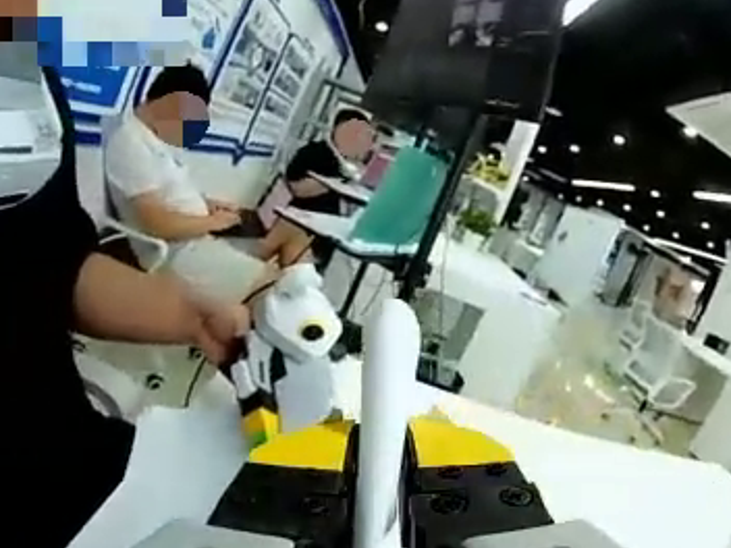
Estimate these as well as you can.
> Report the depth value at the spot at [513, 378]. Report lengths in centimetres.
218.4 centimetres.
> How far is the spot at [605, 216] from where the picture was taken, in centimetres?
242.7 centimetres.
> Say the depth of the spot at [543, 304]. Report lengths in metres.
2.149 metres.
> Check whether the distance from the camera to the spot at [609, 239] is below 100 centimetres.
No.
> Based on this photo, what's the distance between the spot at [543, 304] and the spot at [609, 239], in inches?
25.2 inches.
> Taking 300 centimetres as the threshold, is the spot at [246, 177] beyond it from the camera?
Yes.
